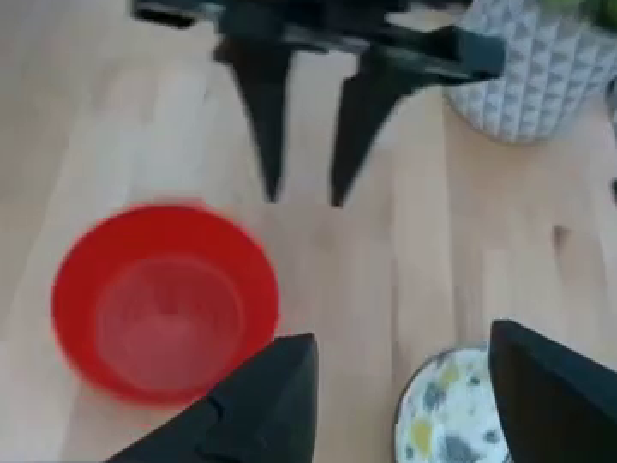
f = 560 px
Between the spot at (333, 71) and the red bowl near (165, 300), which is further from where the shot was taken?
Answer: the spot at (333, 71)
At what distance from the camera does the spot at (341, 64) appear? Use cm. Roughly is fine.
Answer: approx. 48 centimetres
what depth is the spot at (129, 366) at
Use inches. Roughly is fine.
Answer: approx. 13 inches
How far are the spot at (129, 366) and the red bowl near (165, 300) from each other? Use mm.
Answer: approx. 43 millimetres
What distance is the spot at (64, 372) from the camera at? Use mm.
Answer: approx. 316 millimetres
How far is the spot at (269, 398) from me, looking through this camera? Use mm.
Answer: approx. 74 millimetres
